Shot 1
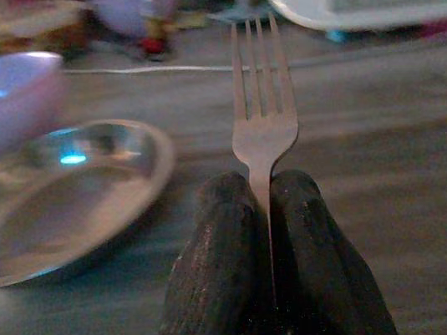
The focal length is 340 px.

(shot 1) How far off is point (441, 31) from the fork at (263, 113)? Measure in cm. 31.7
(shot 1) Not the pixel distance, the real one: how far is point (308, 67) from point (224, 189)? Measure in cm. 28.9
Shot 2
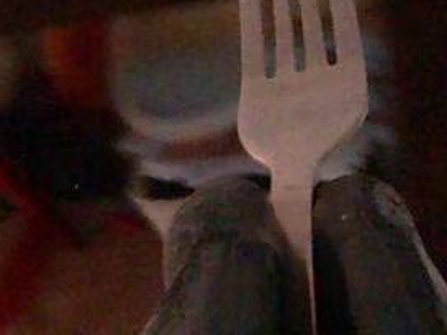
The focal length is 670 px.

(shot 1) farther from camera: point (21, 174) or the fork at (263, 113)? point (21, 174)
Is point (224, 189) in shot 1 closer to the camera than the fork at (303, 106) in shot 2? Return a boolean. true
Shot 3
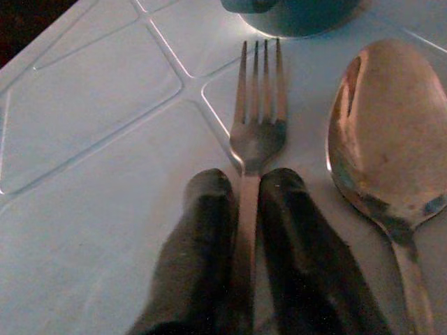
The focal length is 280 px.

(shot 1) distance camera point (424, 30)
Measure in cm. 34.0
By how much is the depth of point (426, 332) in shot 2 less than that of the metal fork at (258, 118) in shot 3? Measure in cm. 5.8
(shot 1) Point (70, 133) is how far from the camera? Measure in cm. 24.4
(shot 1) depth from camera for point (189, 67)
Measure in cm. 39.2
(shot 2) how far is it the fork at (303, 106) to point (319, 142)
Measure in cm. 1.0
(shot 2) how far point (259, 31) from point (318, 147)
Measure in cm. 3.1
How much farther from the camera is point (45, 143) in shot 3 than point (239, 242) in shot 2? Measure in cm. 6.4
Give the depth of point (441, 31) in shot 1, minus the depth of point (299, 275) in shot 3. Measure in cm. 27.1
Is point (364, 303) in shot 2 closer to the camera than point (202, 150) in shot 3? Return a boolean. true
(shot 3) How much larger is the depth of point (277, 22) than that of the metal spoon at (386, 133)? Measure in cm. 4.1
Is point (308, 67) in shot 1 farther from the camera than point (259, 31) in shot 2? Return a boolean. true
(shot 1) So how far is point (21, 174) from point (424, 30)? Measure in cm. 38.7
